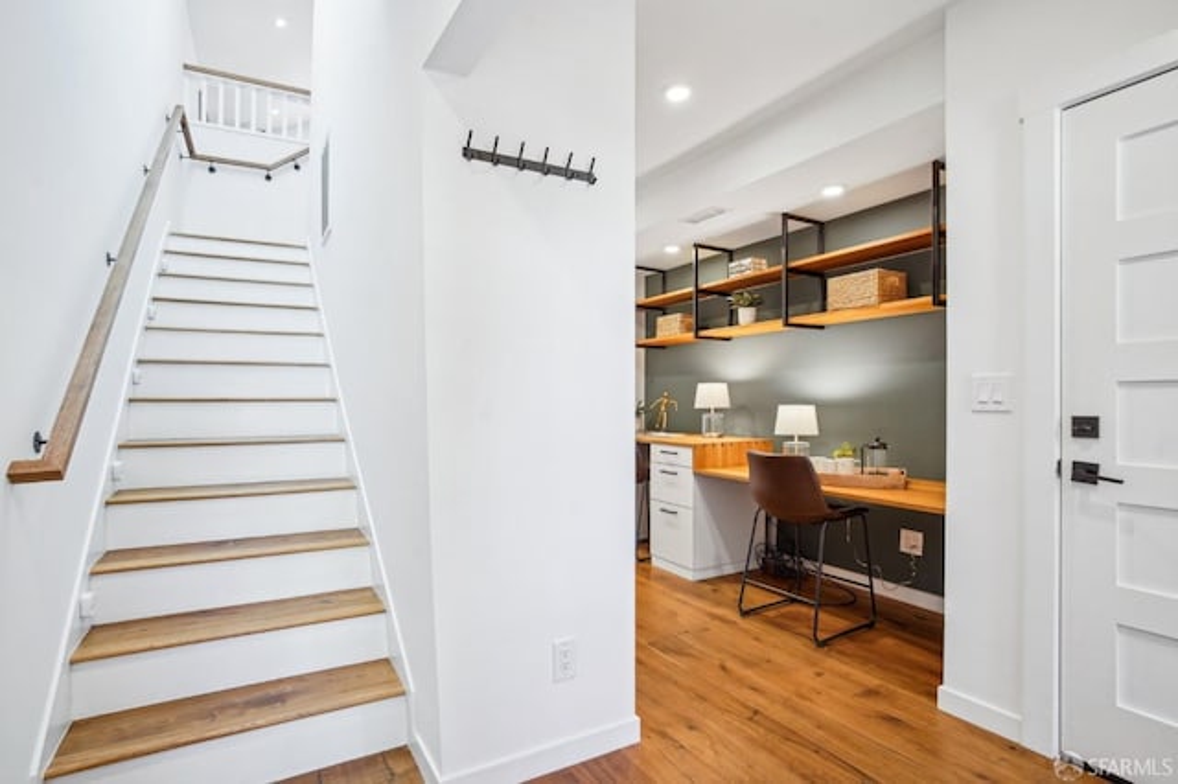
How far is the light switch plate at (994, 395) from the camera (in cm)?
218.1
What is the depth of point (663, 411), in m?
5.562
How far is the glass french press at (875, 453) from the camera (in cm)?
347.7
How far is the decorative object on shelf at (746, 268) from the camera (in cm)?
414.5
